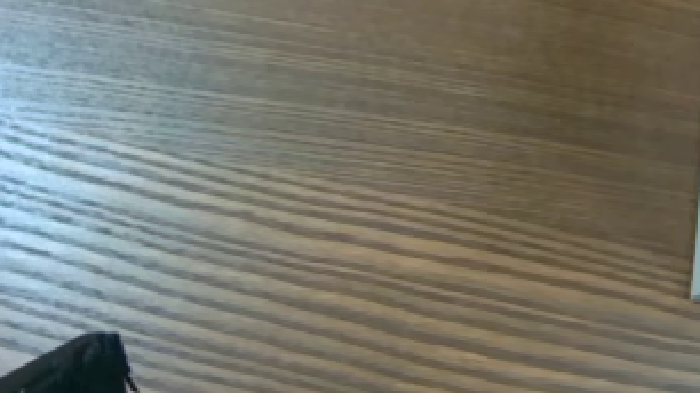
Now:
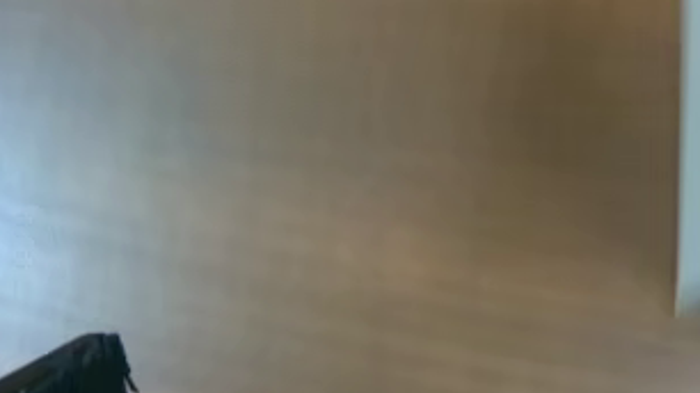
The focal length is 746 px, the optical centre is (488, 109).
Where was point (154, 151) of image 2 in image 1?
[173, 127]
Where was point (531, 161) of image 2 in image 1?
[552, 141]
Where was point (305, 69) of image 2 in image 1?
[325, 42]
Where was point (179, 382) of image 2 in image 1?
[201, 359]
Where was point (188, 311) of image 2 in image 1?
[209, 289]
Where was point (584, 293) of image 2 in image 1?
[600, 277]
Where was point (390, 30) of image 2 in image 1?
[412, 2]
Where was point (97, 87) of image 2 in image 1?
[115, 59]
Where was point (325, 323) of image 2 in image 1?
[344, 303]
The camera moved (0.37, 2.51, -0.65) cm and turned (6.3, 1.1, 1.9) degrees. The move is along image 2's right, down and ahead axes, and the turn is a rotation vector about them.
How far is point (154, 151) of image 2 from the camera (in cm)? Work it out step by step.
Match in image 1: (173, 127)
Lens distortion: small
Corrected for the turn = (173, 127) rotated by (-6.3, -1.1, -1.9) degrees = (155, 221)
Parallax in y = 221 - 151 = 70 px
Pixels from centre = 221 - 109 = 112 px
Depth = (focal length · move down - pixels from centre · move ahead) / parallax = (746 · 2.51 - 112 · (-0.65)) / 70 = (1872.46 - (-72.8)) / 70 = 1945.26 / 70 = 27.8 cm
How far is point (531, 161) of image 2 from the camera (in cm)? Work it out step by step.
Match in image 1: (552, 141)
Lens distortion: small
Corrected for the turn = (552, 141) rotated by (-6.3, -1.1, -1.9) degrees = (541, 222)
Parallax in y = 222 - 161 = 61 px
Pixels from centre = 222 - 109 = 113 px
Depth = (focal length · move down - pixels from centre · move ahead) / parallax = (746 · 2.51 - 113 · (-0.65)) / 61 = (1872.46 - (-73.45)) / 61 = 1945.91 / 61 = 31.9 cm
